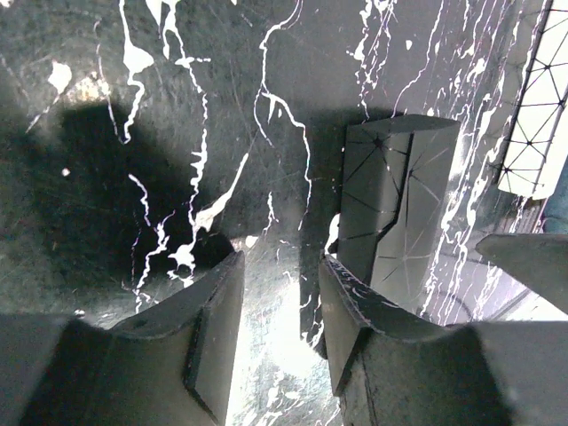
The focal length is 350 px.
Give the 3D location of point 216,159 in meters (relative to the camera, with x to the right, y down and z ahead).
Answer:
(-0.026, -0.021, 0.128)

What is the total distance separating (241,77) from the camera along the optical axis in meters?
0.12

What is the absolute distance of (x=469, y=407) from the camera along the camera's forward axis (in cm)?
3.7

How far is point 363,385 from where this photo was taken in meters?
0.07

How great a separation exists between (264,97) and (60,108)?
68 mm

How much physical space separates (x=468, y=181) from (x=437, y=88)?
0.339 feet

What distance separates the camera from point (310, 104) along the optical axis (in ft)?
0.48

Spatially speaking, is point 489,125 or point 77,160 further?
point 489,125

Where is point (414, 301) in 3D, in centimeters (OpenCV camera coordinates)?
(7.6, 5.0, 20.3)

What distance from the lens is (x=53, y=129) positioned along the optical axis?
0.09 m

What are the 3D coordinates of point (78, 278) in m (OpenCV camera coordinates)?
(-0.068, 0.020, 0.112)

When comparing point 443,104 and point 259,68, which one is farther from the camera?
point 443,104

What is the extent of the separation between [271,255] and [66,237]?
8.5 cm

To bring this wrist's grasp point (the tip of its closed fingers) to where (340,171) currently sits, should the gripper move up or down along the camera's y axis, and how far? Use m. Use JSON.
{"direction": "up", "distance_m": 0.042}

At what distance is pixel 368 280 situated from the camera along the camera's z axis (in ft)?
0.57

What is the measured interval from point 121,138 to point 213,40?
1.72 inches

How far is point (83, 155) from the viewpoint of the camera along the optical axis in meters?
0.10

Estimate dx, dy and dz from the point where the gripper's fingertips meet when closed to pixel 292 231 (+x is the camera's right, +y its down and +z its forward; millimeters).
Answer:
(5, -12, 18)

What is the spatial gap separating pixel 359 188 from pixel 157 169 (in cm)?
9.2

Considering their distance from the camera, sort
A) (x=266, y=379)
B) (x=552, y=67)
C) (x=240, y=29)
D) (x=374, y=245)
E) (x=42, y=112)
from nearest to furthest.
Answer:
(x=42, y=112), (x=240, y=29), (x=374, y=245), (x=266, y=379), (x=552, y=67)

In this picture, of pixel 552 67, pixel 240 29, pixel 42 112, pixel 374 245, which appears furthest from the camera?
pixel 552 67

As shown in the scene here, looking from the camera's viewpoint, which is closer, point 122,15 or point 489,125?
point 122,15

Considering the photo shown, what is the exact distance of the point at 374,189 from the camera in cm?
15.7

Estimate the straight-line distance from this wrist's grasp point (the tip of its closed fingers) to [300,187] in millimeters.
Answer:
36

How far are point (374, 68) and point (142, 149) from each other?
114 millimetres

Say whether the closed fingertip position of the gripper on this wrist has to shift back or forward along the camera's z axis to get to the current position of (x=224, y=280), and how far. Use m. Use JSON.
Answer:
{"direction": "back", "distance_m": 0.040}

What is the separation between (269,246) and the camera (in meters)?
0.16
